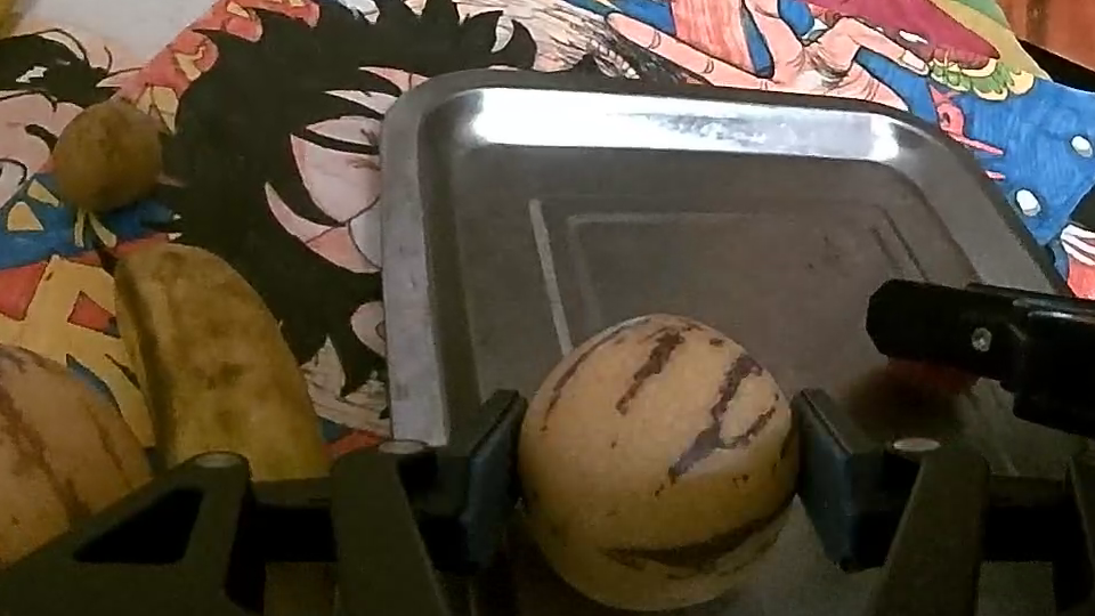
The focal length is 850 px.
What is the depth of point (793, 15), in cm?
33.7
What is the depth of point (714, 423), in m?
0.125
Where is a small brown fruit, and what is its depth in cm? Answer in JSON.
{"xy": [108, 152], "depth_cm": 17.3}
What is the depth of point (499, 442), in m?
0.124
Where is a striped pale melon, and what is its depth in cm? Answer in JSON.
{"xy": [659, 440], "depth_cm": 12.2}
